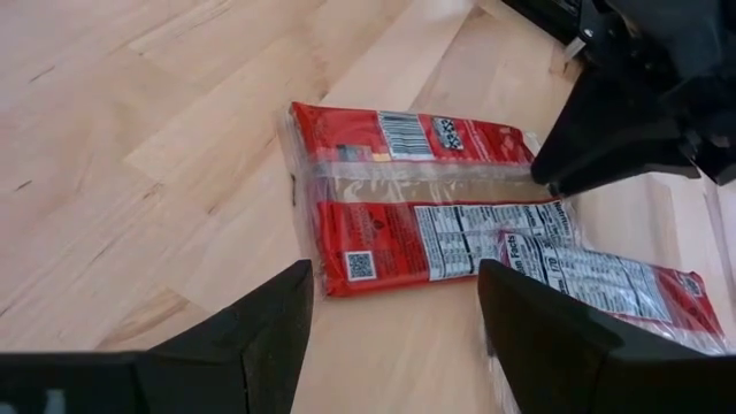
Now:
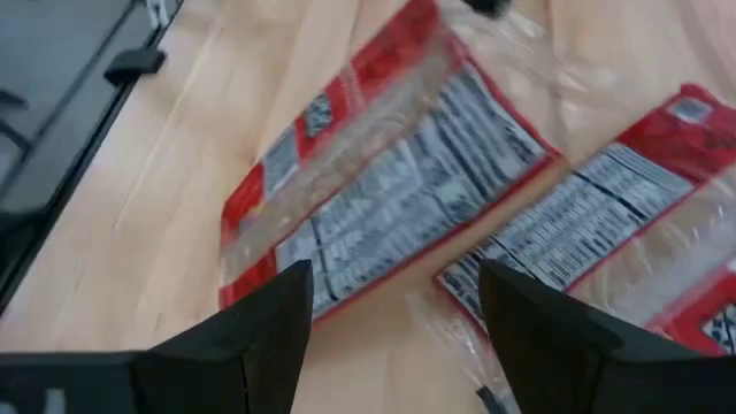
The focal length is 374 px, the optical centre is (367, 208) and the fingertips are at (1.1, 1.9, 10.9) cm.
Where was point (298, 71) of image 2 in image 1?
[380, 58]
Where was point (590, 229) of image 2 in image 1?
[611, 292]
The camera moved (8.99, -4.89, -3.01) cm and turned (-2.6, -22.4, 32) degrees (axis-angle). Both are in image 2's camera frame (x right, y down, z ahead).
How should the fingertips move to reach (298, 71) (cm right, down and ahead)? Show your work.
In image 1: (380, 58)
Lens distortion: small
Corrected for the turn = (380, 58) rotated by (2.6, 22.4, -32) degrees = (433, 7)
Disparity in x = 433 − 298 = 135 px
Pixels from centre = 433 − 367 = 66 px
Depth = (focal length × move right − pixels from centre × move ahead) / disparity = (374 × 8.99 − 66 × (-3.01)) / 135 = (3362.26 − (-198.66)) / 135 = 3560.92 / 135 = 26.4 cm
Right of the camera = (x − centre x) × depth / focal length = (298 − 367) × 26.4 / 374 = -4.9 cm
Down from the camera = (y − centre y) × depth / focal length = (71 − 208) × 26.4 / 374 = -9.7 cm
Offset = (right, down, depth) − fingertips = (-4.9, -9.7, 26.4) − (1.1, 1.9, 10.9) = (-6.0, -11.6, 15.5) cm
Between the fingers? no
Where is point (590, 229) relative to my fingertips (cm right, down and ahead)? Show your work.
In image 1: (611, 292)
Lens distortion: small
Corrected for the turn = (611, 292) rotated by (2.6, 22.4, -32) degrees = (912, 47)
Disparity in x = 912 − 590 = 322 px
Pixels from centre = 912 − 367 = 545 px
Depth = (focal length × move right − pixels from centre × move ahead) / disparity = (374 × 8.99 − 545 × (-3.01)) / 322 = (3362.26 − (-1640.45)) / 322 = 5002.71 / 322 = 15.5 cm
Right of the camera ≈ 9.4 cm
Down from the camera ≈ 0.9 cm
Offset = (right, down, depth) − fingertips = (9.4, 0.9, 15.5) − (1.1, 1.9, 10.9) = (8.3, -1.0, 4.6) cm
Between the fingers? no
